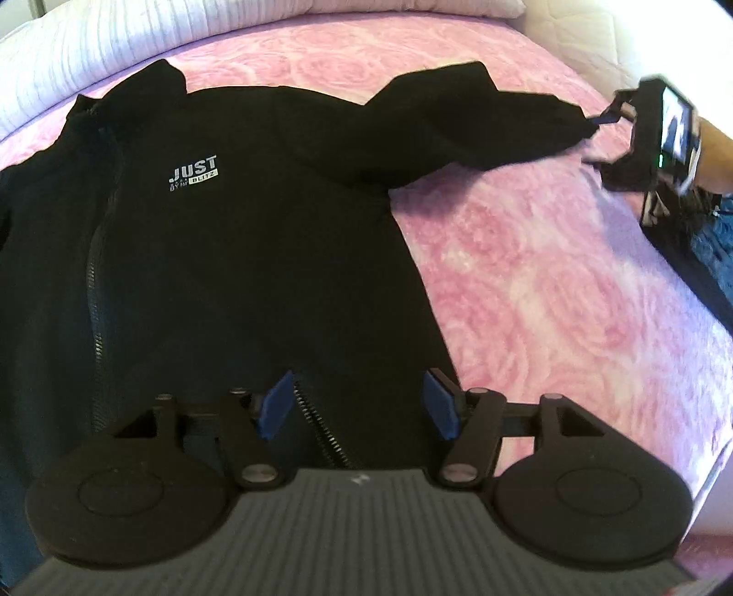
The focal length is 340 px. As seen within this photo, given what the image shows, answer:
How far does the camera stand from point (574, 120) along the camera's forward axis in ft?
1.221

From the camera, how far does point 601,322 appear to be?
25.5 cm

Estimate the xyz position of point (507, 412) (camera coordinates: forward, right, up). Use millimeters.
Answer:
(92, 43, -33)

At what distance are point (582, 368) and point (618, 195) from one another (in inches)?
10.54

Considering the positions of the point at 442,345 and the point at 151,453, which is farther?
the point at 442,345

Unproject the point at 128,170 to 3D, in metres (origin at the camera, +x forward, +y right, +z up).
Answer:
(0.256, -0.224, 0.128)

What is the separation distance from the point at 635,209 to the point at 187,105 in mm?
564

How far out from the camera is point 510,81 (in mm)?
430

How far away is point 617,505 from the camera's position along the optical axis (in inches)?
1.67

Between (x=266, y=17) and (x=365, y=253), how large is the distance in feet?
1.644

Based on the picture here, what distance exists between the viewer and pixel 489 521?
48mm

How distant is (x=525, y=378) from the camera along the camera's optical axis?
22.8 cm

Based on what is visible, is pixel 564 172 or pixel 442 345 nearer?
pixel 442 345

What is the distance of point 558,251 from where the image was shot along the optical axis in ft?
0.919

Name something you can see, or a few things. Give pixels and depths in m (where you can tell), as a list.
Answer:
- pink rose-patterned bedspread [549,284]: 0.263 m
- toothed zipper [93,321]

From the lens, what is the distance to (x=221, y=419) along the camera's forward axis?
0.278 feet

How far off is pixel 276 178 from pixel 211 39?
1.336 ft

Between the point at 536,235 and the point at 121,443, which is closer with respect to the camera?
the point at 121,443
